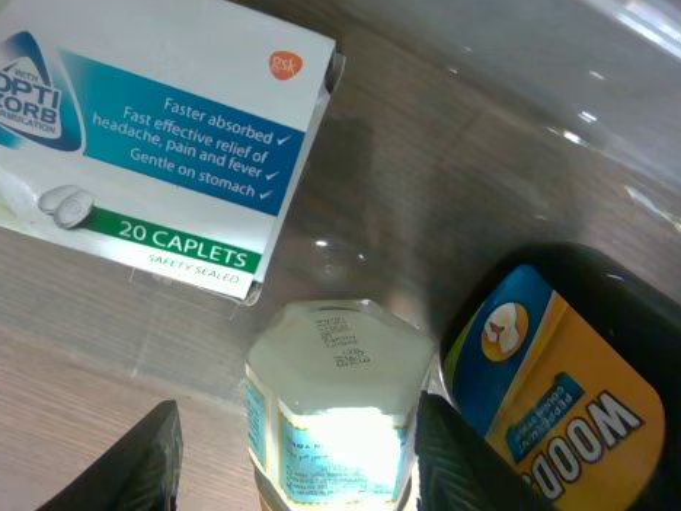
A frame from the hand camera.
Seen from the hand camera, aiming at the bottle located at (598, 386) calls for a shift up.
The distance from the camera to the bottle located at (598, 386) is eight centimetres.
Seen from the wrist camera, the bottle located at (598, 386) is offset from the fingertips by five centimetres right.
